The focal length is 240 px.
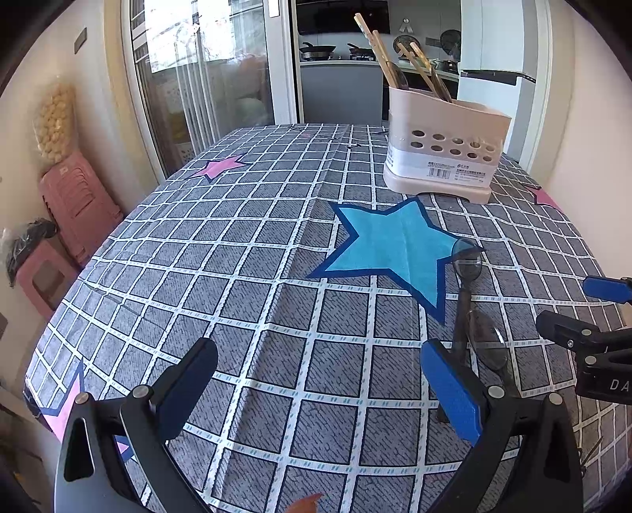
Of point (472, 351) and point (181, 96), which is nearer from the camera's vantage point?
point (472, 351)

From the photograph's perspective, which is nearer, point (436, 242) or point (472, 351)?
point (472, 351)

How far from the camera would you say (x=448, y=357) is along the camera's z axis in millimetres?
82

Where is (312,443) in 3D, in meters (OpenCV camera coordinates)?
(-0.004, 0.098, 0.112)

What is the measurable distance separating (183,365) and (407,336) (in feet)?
0.454

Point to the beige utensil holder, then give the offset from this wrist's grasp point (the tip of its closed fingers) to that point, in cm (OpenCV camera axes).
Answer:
(442,158), offset (14.7, -16.7, 10.9)

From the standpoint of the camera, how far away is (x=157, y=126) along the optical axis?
712mm

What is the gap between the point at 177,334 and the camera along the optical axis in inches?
6.43

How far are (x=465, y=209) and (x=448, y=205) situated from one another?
0.025 metres

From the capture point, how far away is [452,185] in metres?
0.263

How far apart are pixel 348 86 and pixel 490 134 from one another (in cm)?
184.3

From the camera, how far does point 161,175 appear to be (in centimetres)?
87.1

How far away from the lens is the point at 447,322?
161 millimetres

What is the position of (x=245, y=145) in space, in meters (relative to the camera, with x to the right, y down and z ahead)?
(-0.159, -0.270, 0.462)

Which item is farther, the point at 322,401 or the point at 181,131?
the point at 181,131

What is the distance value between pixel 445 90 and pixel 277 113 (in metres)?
0.494

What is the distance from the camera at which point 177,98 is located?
605mm

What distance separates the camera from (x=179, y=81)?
1.744 feet
